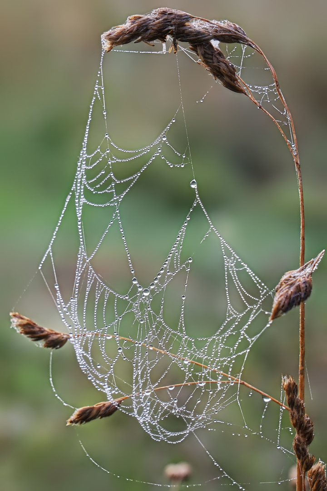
| the dry flower head seen at [184, 33] grip opening | 0.4 inches |
| true length of the dried seed pod seen at [38, 332] | 0.6 inches |
| the dry flower head seen at [184, 33] end-to-end length | 1.3 inches |
| the dry flower head seen at [184, 33] depth from viewpoint | 5.5 inches |
| the dried seed pod seen at [38, 332] camera range | 5.6 inches |
| the dried seed pod seen at [38, 332] distance from the dry flower head seen at [184, 33] | 3.1 inches |
